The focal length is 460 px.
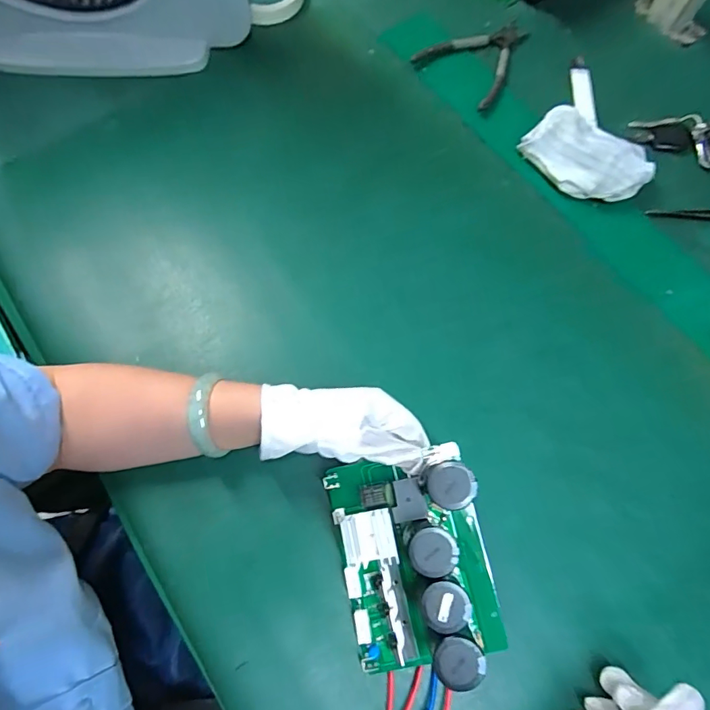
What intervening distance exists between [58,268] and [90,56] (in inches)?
10.45

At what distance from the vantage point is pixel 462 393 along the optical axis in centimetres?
45.2

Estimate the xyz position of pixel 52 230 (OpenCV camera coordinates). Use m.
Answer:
(-0.322, -0.130, 0.492)

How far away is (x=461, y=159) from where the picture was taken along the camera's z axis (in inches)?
21.13

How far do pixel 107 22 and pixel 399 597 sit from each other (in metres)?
0.669

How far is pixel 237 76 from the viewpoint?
0.587m

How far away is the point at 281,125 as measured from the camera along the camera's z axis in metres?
0.562

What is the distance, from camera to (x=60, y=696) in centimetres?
24.0

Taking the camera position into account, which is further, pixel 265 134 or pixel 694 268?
pixel 265 134

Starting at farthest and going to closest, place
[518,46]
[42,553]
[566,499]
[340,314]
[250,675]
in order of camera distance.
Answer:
[518,46] → [340,314] → [566,499] → [250,675] → [42,553]

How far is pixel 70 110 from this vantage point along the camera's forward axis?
54.5cm

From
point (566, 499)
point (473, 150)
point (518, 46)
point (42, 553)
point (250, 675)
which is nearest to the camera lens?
point (42, 553)

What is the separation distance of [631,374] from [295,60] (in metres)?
0.531

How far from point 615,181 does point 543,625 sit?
432 mm

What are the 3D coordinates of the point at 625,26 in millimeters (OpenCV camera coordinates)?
(338, -407, 631)

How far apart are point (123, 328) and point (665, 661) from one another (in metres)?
0.545

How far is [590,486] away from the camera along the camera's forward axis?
417 millimetres

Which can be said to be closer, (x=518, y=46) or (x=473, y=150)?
(x=473, y=150)

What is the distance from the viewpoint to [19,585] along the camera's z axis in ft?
0.830

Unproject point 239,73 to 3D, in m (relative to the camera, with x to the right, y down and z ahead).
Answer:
(-0.141, -0.338, 0.589)

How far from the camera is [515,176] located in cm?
53.0

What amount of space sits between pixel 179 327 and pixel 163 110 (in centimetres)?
28.5

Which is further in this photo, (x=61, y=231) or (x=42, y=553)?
(x=61, y=231)
